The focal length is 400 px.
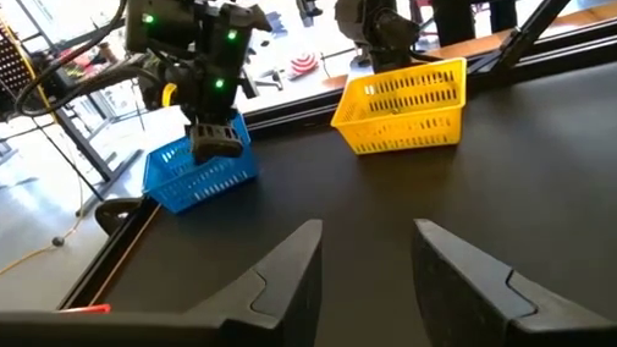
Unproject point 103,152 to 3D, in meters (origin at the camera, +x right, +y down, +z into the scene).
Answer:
(-1.707, -0.179, 3.317)

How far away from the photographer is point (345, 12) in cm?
51.2

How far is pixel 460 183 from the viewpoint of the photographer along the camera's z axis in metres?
0.397

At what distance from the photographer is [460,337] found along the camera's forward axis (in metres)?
0.071

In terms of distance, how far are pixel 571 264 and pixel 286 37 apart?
2994 mm

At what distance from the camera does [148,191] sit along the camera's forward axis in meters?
0.520

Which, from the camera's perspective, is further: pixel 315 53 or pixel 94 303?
pixel 315 53

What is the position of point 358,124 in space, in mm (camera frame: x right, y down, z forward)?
(59, -58, 461)

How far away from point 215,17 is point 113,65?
1995mm

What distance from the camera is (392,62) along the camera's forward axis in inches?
20.95

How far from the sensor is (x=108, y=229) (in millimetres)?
578

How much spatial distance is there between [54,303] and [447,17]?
2201 millimetres

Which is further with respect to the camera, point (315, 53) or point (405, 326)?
point (315, 53)

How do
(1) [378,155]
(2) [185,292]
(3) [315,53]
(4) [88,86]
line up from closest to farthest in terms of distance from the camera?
(2) [185,292]
(1) [378,155]
(4) [88,86]
(3) [315,53]

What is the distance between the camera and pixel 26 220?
2943 mm

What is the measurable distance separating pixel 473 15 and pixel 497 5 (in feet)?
0.270

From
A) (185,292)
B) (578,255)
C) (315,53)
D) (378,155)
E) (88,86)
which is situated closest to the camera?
(578,255)

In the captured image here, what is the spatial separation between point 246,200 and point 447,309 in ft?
1.483

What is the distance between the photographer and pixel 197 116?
0.460 m

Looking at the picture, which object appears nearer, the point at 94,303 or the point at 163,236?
the point at 94,303

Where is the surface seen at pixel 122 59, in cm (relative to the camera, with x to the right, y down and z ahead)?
(-101.2, -62.4, 216.6)

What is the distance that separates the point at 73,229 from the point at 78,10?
5.972ft

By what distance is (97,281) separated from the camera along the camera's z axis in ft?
1.565
